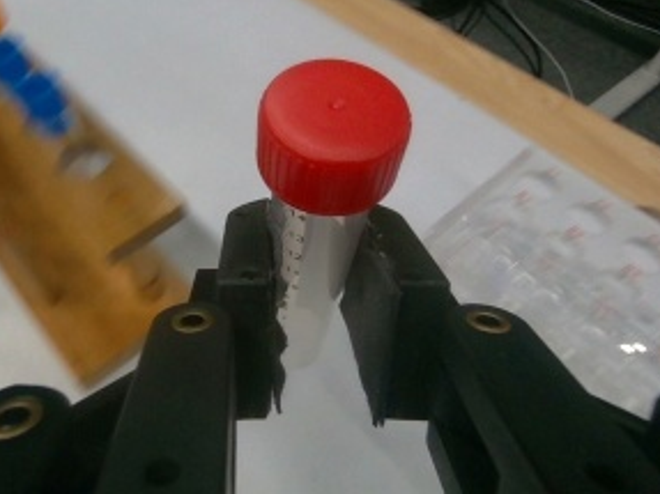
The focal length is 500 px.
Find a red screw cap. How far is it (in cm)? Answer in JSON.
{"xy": [334, 113], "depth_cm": 6.1}
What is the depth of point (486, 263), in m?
0.199
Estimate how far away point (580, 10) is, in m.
1.626
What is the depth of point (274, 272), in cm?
8.4
